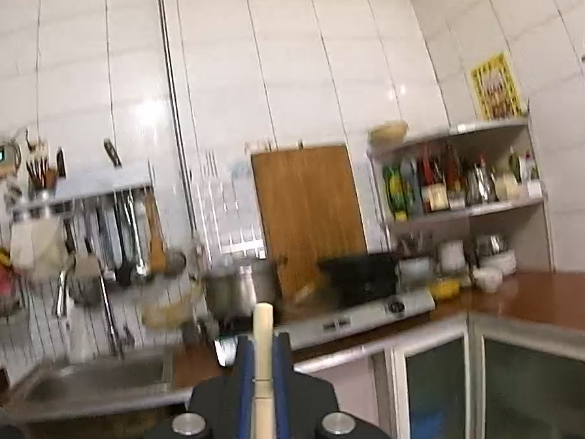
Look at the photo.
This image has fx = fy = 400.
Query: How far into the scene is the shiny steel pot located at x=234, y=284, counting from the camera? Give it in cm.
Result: 121.8 centimeters.
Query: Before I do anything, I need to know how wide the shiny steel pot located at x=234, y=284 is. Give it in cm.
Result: 23.4 centimeters.
